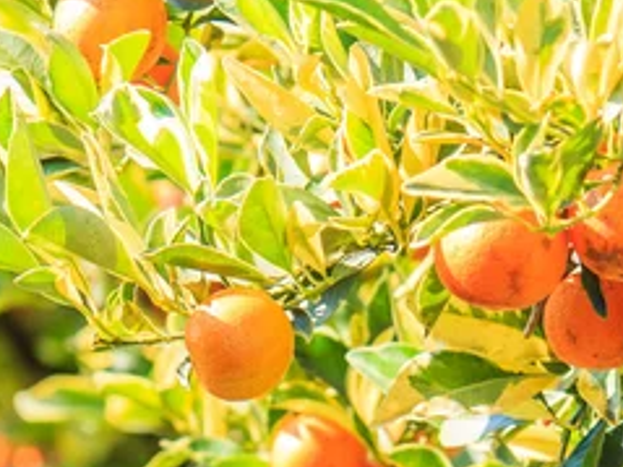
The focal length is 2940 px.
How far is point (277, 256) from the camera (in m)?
0.971
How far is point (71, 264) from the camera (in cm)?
97.0
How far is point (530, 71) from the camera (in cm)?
87.8
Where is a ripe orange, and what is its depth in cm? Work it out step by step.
Position in the image: (501, 262)
Edge pixels: (434, 262), (566, 262)
Size in the image = 566 - 434 = 132 px
True size ≈ 4.1 cm
Distance from the camera = focal length · true size / size in the image = 2940 · 4.1 / 132 = 91.3 cm
